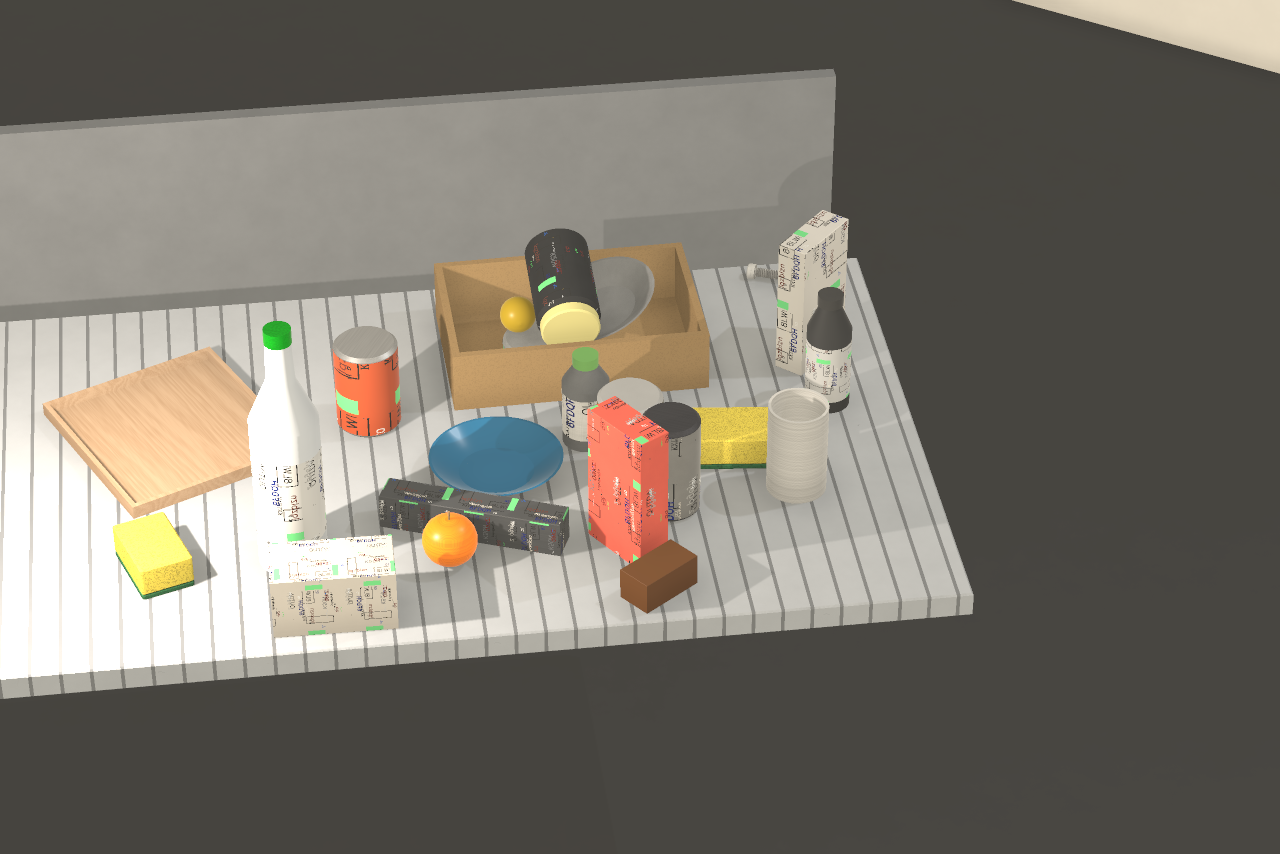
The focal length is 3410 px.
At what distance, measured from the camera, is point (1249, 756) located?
14.956 feet

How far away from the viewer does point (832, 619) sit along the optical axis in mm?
3674

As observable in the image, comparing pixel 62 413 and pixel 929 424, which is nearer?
pixel 62 413

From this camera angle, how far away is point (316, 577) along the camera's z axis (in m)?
3.58

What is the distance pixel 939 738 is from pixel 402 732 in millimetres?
724

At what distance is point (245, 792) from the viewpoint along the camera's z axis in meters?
4.50

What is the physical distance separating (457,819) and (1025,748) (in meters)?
0.77

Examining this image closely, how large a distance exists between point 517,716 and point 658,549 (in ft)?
3.27

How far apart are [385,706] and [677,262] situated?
0.89 meters

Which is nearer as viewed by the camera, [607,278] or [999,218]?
[607,278]

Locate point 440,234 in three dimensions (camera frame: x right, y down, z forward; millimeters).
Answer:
(-257, -248, 4380)

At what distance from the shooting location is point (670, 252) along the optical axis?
4.11m

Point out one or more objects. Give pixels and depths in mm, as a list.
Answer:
- sponge (153, 555): 3669 mm

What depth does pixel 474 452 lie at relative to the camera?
3.88 meters

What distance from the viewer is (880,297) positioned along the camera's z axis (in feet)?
17.90

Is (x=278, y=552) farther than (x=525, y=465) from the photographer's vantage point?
No

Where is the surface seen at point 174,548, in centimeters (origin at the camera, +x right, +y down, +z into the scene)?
(-50.3, 13.1, 367.9)

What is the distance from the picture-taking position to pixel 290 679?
4.69m
